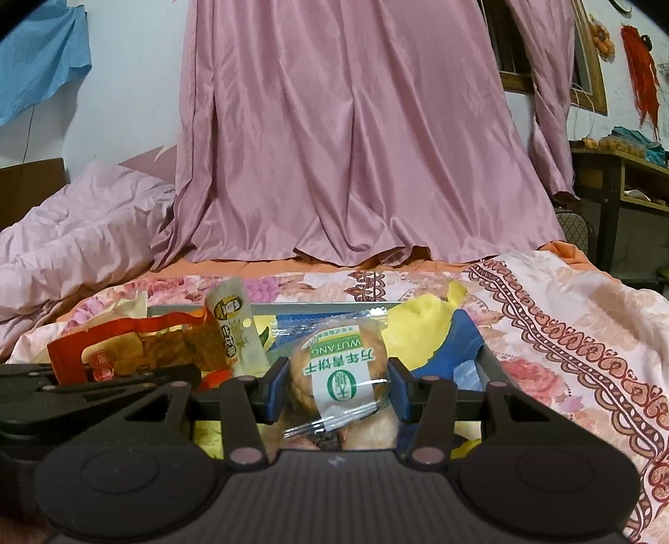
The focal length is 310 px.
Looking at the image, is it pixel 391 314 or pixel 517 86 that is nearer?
pixel 391 314

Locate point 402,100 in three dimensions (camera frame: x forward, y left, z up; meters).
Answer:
(0.706, -0.173, 0.512)

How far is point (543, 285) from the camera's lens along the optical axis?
1.157 ft

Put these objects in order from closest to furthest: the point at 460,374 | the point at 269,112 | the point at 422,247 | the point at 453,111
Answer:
the point at 460,374, the point at 422,247, the point at 453,111, the point at 269,112

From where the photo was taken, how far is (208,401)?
0.274ft

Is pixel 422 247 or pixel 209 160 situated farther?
pixel 209 160

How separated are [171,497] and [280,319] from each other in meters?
0.289

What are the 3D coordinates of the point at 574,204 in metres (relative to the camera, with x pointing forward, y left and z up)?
(0.723, -0.729, 0.267)

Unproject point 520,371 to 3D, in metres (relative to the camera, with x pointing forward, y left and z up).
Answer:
(0.207, -0.143, -0.063)

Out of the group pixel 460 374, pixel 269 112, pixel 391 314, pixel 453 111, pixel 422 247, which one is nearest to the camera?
pixel 460 374

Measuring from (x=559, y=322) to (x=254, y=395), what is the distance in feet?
1.040

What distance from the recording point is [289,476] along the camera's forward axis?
50mm

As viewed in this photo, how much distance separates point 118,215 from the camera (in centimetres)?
66.2

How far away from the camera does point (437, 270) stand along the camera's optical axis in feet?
1.942

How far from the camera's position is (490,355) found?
0.177 meters

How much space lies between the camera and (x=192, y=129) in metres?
0.797

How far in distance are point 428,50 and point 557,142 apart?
0.530 m

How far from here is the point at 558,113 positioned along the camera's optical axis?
733 mm

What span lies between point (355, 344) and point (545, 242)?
65.9 cm

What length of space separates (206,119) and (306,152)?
38.4 cm

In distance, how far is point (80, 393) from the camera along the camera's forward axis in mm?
92

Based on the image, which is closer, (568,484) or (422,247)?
(568,484)

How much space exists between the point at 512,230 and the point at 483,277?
377 mm
